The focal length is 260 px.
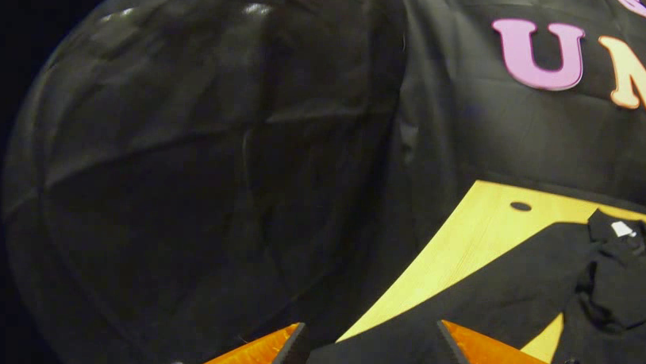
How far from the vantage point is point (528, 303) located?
0.578 ft

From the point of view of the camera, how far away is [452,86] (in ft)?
2.288

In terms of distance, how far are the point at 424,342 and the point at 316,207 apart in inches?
13.34

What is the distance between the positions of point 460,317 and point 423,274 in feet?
0.289

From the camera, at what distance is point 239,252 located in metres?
0.358

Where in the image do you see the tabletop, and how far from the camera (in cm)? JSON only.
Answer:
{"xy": [478, 229], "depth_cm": 35.5}

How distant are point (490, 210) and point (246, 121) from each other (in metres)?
0.470

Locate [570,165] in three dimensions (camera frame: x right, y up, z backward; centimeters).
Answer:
(72.2, 8.7, -47.7)

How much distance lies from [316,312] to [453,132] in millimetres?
743

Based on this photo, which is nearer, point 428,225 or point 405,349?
point 405,349

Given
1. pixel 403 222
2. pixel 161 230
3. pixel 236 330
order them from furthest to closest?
pixel 403 222 > pixel 236 330 > pixel 161 230

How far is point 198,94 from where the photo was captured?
0.280 meters

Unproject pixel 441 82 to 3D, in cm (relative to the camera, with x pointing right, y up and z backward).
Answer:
(37.4, 39.4, -71.7)

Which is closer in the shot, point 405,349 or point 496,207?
point 405,349

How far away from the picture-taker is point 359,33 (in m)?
0.507

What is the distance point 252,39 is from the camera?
0.316 metres

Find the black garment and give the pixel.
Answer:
(628,293)

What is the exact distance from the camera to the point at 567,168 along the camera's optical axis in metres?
0.488

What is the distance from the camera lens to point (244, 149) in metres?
0.349
